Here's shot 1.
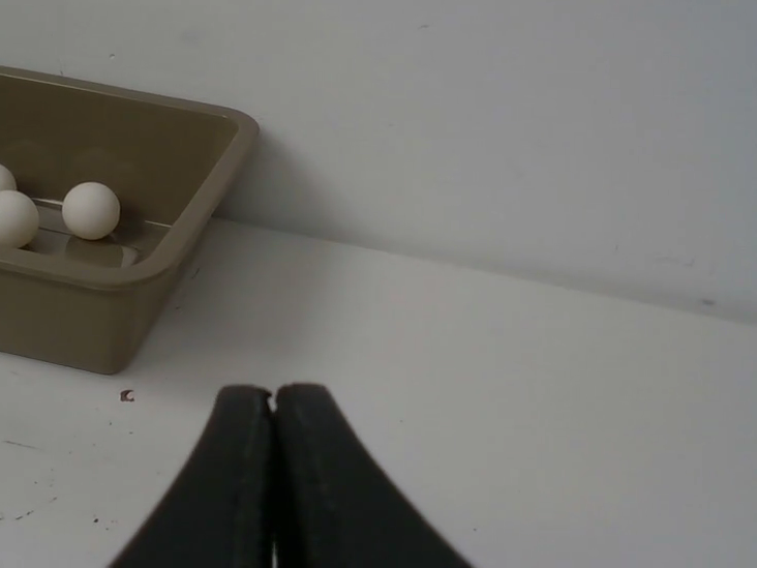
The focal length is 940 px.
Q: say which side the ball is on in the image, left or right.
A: left
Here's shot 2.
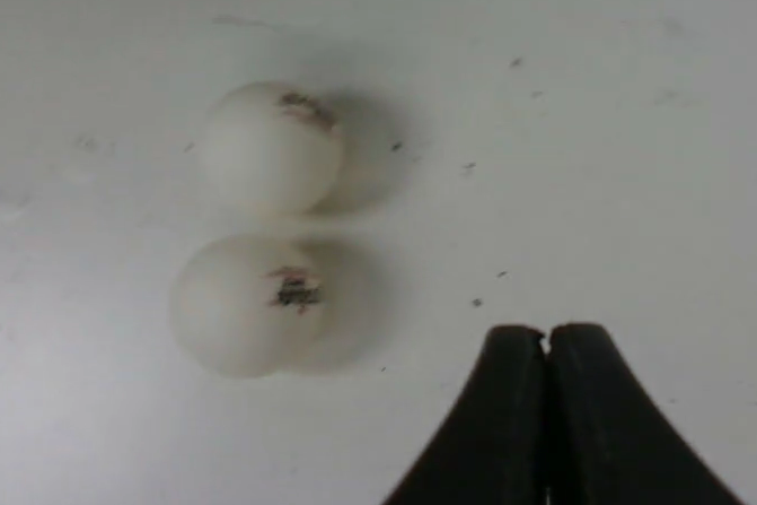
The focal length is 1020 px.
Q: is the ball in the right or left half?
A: left
